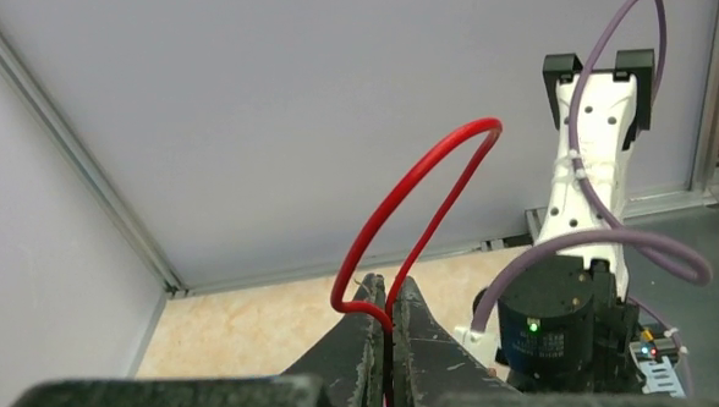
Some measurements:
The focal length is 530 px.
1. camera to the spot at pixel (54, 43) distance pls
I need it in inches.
Estimated at 31.9 inches.
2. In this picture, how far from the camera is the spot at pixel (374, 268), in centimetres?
That's 97.4 centimetres.
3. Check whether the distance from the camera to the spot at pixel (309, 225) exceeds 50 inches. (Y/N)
N
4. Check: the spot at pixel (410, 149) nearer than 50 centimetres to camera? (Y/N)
N
